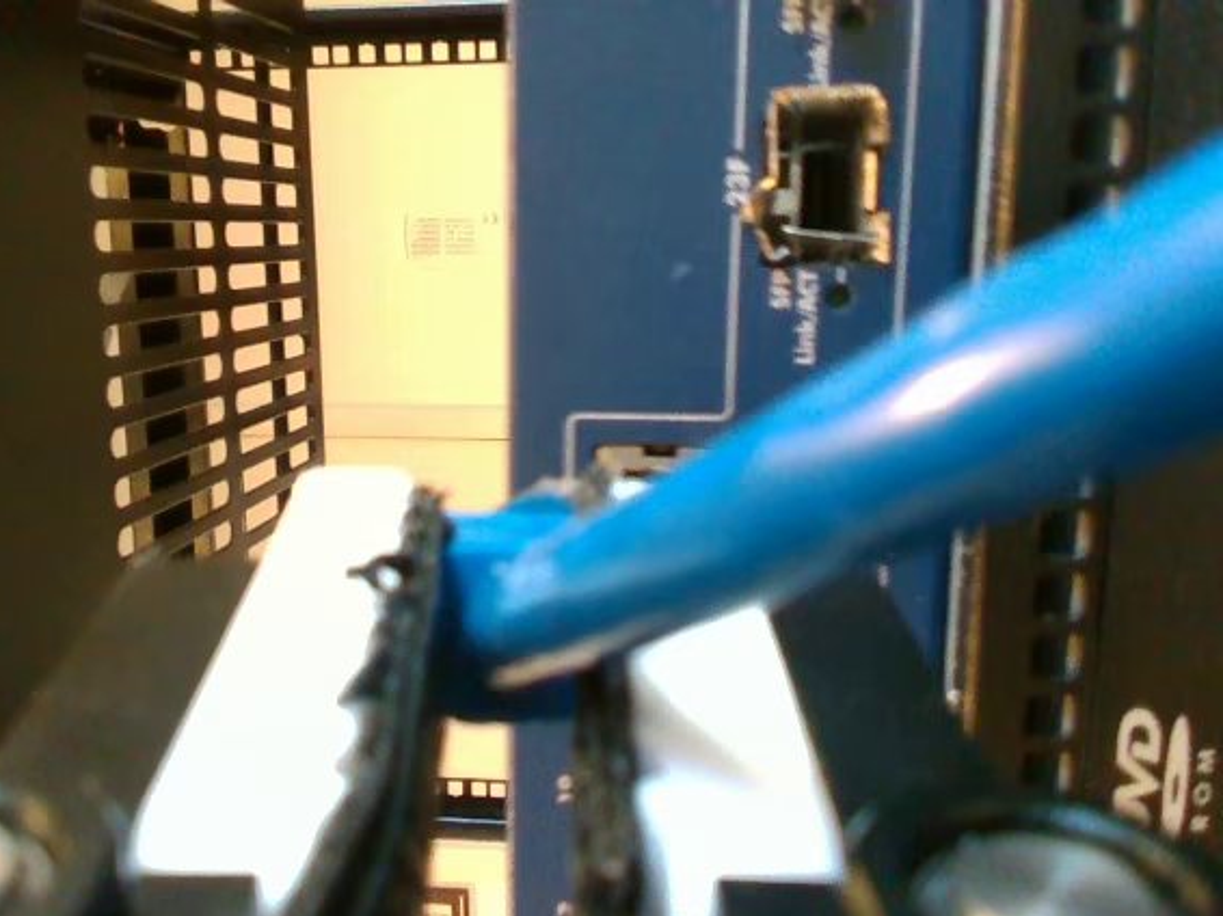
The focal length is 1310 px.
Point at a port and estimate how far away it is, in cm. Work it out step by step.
Pixel: (817, 210)
Opposite edges: (817, 87), (817, 262)
Apparent size = 262 - 87 = 175 px
True size ≈ 1.6 cm
Depth = focal length × true size / apparent size = 1310 × 1.6 / 175 = 12.0 cm
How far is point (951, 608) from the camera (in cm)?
12.4
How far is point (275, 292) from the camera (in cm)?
48.9
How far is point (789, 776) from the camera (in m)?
0.073
